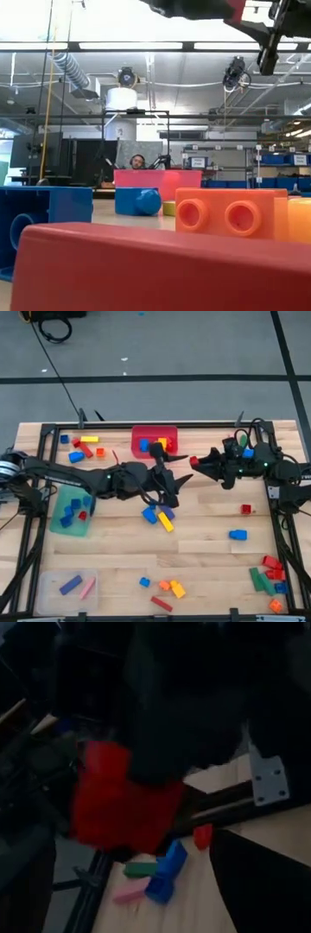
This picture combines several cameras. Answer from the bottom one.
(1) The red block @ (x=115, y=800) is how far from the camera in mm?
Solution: approx. 104 millimeters
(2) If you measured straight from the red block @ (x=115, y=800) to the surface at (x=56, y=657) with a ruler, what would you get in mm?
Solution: approx. 117 millimeters
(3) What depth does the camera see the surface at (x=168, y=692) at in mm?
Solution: approx. 128 millimeters
